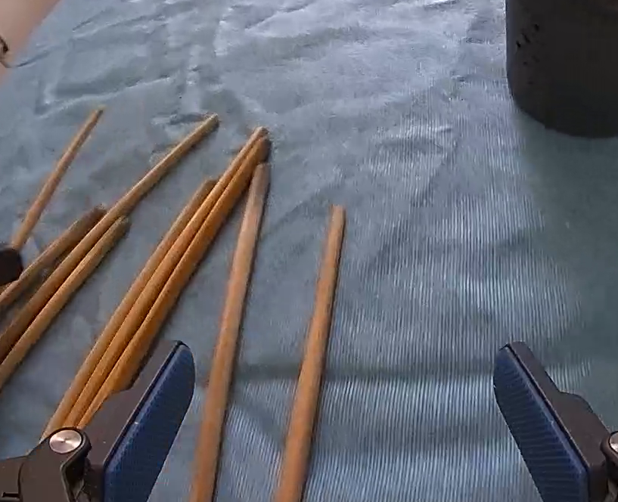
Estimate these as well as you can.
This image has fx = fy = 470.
In terms of distance from the camera, does the spot at x=174, y=79 exceed the spot at x=353, y=306?
[A] Yes
[B] No
A

How far back from the lens is the spot at x=279, y=100?
[A] 13 centimetres
[B] 7 centimetres
[C] 24 centimetres
C

Who is nearer to the camera, the spot at x=356, y=368 or the spot at x=241, y=269?
[A] the spot at x=356, y=368
[B] the spot at x=241, y=269
A

